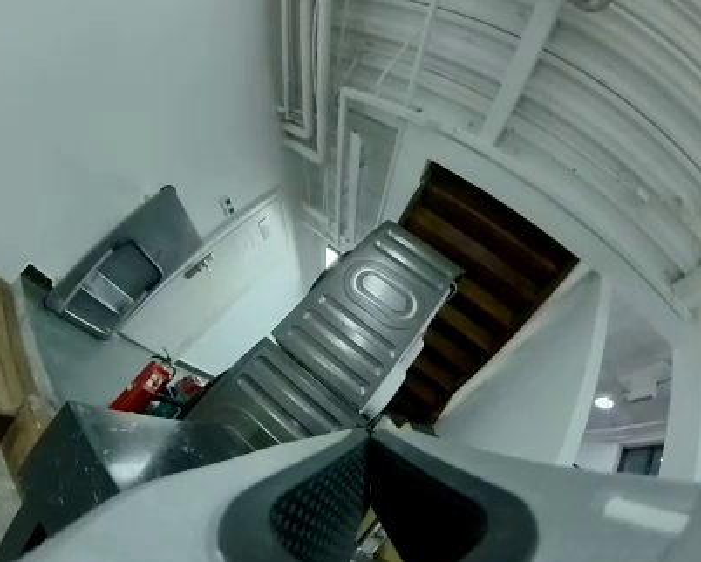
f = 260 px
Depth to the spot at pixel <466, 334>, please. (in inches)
about 82.0 inches
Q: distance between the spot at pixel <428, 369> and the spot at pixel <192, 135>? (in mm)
about 2735 millimeters
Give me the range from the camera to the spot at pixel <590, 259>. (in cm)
about 130.8 centimeters
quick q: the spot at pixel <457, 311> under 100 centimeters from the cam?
nope
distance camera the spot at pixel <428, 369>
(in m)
about 2.392 meters
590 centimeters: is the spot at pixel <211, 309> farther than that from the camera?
nope
